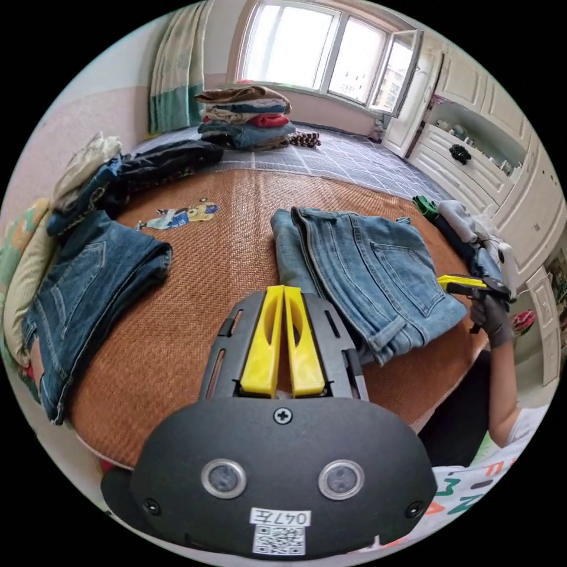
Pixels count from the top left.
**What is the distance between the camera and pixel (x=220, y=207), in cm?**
About 38 cm.

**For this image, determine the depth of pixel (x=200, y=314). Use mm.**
Roughly 238 mm.

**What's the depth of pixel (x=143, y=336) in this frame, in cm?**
Its depth is about 19 cm.

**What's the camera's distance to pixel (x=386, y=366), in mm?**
The depth is 241 mm.

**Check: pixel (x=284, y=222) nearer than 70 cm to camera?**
yep

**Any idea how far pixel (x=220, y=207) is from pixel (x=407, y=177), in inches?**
I'd say 70 in.

